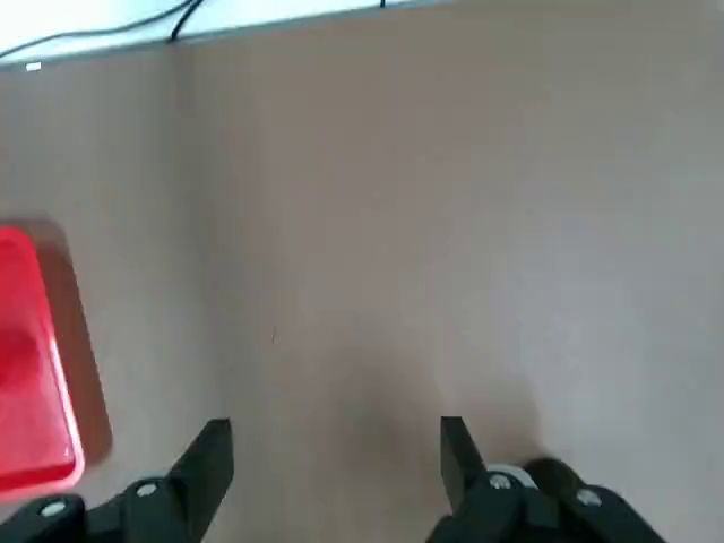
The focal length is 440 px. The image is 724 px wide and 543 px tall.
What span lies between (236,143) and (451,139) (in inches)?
10.61

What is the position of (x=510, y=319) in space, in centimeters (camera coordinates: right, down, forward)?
(19.3, 6.0, 57.3)

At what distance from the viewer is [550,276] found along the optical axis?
1.869 ft

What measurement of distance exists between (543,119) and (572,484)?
44.1cm

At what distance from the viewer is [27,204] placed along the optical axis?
543 mm

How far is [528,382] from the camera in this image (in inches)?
22.83

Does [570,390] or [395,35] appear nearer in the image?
[395,35]

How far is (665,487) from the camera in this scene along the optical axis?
1.954 feet

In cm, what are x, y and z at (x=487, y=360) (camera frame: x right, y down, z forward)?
(16.3, 11.4, 57.6)

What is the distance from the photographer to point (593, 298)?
573mm

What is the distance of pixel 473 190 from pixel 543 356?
9.38 inches

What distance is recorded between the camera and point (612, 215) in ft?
1.854

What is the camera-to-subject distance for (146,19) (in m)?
0.529

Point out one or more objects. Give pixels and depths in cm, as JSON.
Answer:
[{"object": "red tray", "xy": [29, 363], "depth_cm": 55.7}]

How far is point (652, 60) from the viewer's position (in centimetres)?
54.9

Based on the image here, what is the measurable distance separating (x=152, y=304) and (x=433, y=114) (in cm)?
43.1
